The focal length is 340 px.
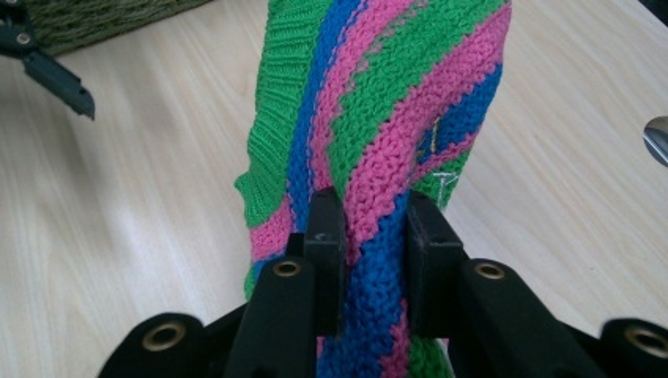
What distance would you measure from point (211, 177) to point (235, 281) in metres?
0.08

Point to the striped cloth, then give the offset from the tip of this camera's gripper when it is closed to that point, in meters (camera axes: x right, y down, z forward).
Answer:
[394,118], offset (0.006, -0.024, -0.027)

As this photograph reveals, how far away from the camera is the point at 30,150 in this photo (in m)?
0.26

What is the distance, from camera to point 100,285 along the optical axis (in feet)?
0.75

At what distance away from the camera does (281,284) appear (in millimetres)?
63

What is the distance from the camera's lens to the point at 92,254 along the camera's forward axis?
0.23m

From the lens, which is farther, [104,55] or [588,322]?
[104,55]

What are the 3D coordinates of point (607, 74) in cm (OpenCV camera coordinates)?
(23.6, -9.8, 29.3)

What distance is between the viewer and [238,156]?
261 mm

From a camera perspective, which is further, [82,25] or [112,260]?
[82,25]

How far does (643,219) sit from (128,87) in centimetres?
41.1

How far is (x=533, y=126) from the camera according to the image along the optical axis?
274 mm

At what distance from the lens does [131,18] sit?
29.0 centimetres

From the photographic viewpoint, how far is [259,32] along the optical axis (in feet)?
0.99

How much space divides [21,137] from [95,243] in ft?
0.36

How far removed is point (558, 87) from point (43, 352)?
424mm

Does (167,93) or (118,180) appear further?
(167,93)

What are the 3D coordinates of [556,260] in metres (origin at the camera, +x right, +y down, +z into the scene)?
(0.157, 0.050, 0.238)
